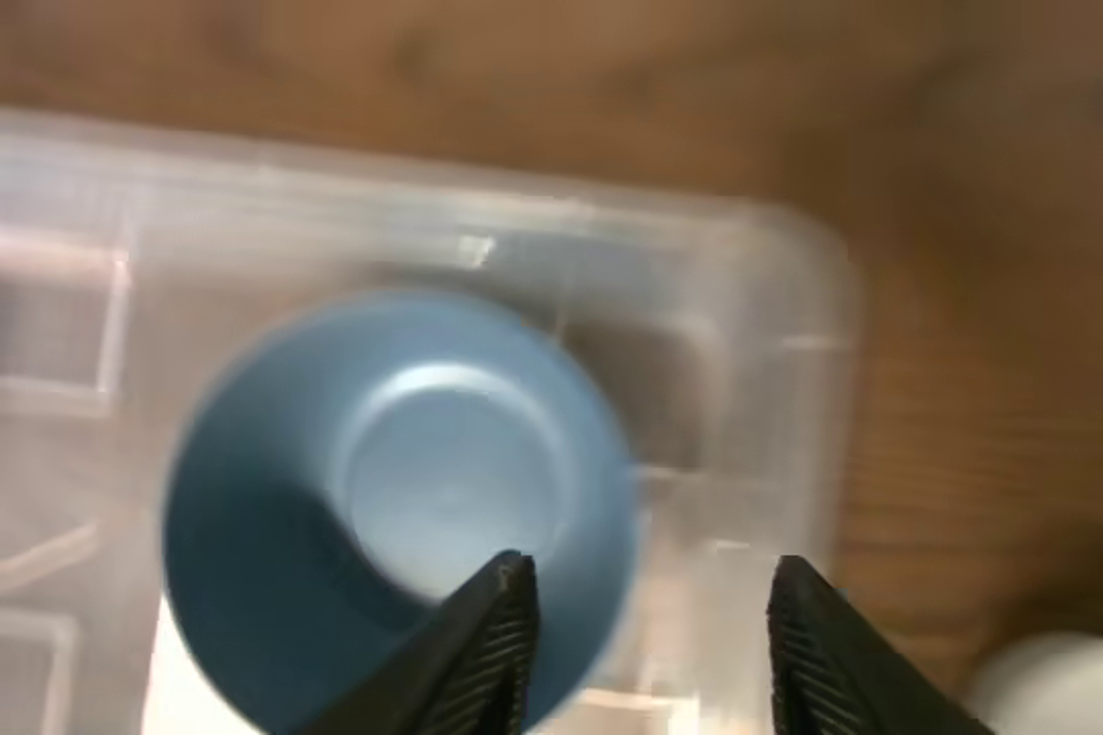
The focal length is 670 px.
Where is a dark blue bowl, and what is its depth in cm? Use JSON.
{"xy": [397, 509], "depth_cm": 29.0}
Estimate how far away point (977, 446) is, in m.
0.308
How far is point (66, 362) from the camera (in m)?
0.316
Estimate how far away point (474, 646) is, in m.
0.075
